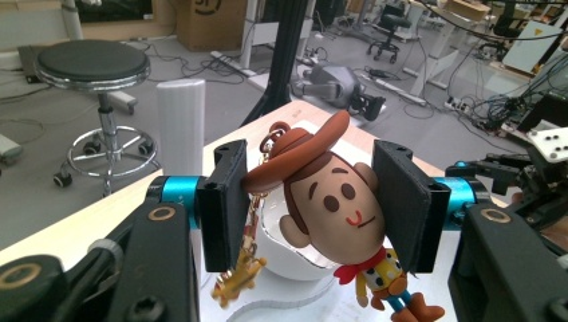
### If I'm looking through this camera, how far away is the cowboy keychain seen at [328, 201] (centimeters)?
about 10 cm

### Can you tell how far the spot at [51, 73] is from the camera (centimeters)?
about 83 cm

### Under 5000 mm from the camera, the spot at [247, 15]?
yep

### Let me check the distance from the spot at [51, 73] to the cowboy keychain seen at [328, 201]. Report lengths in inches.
about 41 in

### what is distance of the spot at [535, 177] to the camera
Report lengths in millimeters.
about 354 mm

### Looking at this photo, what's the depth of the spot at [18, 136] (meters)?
about 1.31 m

